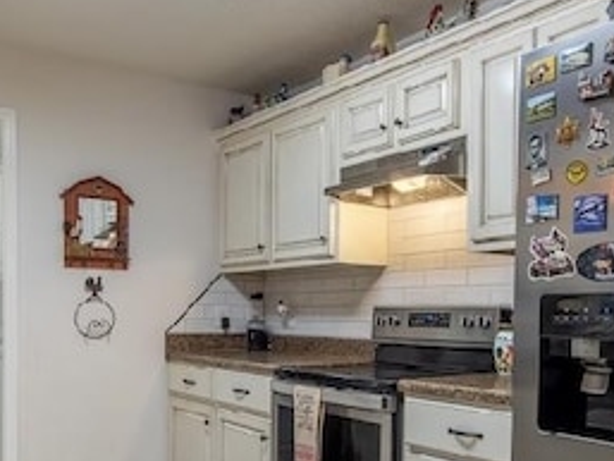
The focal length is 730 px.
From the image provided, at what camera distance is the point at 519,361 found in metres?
1.74

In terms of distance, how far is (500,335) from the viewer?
2.58 meters

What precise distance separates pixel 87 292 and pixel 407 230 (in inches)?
65.8

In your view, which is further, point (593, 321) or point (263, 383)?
point (263, 383)

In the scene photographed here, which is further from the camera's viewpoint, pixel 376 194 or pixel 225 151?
pixel 225 151

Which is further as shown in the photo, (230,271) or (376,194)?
(230,271)

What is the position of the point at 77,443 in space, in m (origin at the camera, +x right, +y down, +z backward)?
(-1.16, 1.09, -3.66)

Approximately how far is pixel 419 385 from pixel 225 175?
2185 millimetres

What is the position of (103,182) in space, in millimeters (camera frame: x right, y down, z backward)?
(-1038, -227, -3853)

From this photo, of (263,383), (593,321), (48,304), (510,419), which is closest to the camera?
(593,321)

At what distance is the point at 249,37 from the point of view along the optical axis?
11.5 feet

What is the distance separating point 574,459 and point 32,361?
9.22 ft

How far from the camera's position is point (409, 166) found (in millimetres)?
2811

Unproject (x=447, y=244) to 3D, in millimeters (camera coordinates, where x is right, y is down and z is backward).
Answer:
(612, 72, -3127)

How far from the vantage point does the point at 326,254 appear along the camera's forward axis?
3344mm

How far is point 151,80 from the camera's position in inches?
161

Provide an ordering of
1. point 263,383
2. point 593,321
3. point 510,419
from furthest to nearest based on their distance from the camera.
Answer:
point 263,383 → point 510,419 → point 593,321

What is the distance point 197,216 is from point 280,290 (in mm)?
627

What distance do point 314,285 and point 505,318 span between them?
137 centimetres

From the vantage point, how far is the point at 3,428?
3.52 m

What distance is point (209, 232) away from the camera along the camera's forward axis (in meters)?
4.17

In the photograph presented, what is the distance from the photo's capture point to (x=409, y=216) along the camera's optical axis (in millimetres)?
3340

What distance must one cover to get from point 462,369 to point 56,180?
2213 millimetres
